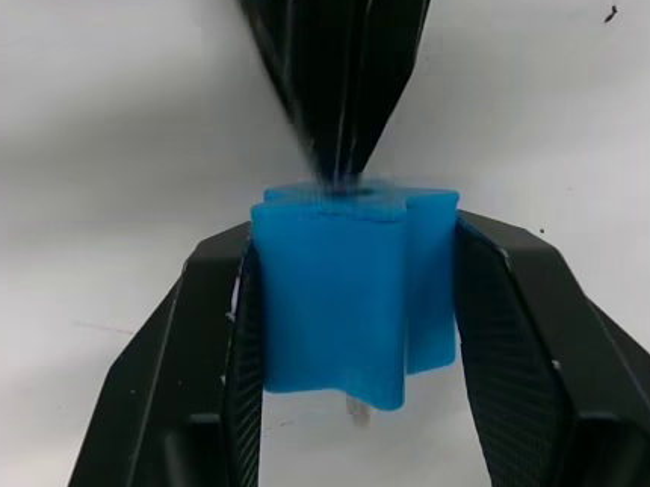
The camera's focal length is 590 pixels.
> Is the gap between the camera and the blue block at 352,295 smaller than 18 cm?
yes
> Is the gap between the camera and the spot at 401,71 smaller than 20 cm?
yes
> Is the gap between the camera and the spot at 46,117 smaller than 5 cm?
no
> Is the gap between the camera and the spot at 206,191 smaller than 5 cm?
no
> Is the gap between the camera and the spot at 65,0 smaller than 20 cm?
yes
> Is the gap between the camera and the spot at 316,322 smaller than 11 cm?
yes
